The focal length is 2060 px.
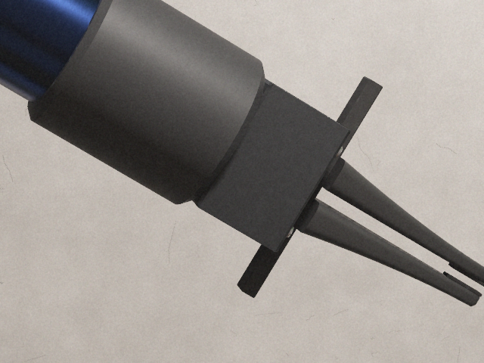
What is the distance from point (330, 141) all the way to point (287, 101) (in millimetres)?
22

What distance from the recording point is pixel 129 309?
3.307 ft

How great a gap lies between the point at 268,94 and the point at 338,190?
1.82 inches

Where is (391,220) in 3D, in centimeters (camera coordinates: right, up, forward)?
(5.5, -1.4, 75.9)

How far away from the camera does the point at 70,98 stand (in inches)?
28.13

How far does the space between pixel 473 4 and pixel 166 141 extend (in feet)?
1.090

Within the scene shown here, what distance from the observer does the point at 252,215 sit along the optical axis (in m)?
0.739

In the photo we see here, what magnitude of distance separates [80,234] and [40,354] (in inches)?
2.44

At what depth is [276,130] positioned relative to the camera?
0.736 m

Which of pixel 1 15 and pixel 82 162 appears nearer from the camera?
pixel 1 15

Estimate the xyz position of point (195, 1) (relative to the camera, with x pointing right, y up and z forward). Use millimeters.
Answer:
(-23, 88, 1012)

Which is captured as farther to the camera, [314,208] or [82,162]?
[82,162]

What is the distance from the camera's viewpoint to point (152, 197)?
100.9 cm

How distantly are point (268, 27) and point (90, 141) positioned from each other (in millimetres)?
299

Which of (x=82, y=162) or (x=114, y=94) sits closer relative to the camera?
(x=114, y=94)

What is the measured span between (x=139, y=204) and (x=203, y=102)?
0.294 meters

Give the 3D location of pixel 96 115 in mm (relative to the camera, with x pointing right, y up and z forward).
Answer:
(-51, 23, 717)

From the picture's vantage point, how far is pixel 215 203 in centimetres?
73.6

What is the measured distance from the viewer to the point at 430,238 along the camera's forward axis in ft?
2.514

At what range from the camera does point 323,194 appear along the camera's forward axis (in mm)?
1010

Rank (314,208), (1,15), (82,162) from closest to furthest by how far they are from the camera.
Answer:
1. (1,15)
2. (314,208)
3. (82,162)

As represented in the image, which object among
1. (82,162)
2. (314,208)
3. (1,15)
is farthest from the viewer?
(82,162)

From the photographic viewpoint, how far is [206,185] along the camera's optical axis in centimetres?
73.3
